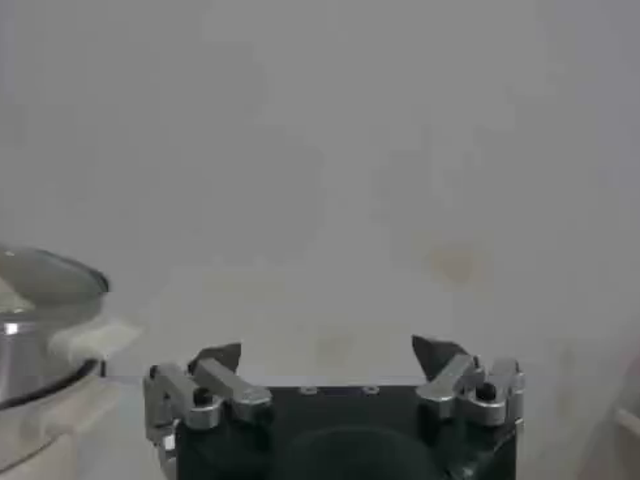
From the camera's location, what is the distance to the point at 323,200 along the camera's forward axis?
656 millimetres

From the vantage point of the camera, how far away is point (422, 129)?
64.3 centimetres

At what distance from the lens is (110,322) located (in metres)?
0.374

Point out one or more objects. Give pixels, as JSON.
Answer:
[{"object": "glass", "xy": [33, 275]}]

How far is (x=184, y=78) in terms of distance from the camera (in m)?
0.651

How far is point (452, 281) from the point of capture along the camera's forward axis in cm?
65.9

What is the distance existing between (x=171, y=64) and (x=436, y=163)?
0.433 m

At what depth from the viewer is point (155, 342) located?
68.2 centimetres

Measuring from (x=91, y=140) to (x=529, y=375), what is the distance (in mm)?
784

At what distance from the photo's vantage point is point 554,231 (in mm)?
648

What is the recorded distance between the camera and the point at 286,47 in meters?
0.641

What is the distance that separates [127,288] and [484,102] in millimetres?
626

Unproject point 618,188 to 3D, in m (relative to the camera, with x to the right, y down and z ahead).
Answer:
(0.445, -0.077, 0.640)

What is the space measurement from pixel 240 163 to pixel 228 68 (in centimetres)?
14.5

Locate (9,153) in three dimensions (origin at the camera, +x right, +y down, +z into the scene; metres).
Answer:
(-0.504, -0.141, 0.672)
